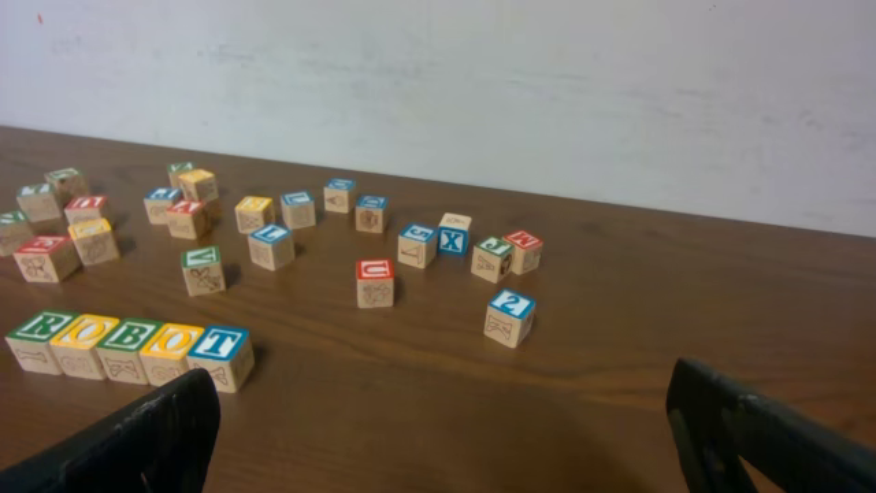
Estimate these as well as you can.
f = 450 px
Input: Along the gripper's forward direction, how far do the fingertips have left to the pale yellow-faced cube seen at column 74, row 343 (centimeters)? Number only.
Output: 16.2
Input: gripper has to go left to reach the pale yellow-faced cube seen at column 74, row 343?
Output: yes
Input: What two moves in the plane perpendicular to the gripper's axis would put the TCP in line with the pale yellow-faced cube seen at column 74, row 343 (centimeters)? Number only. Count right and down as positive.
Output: (-23.6, 10.7)
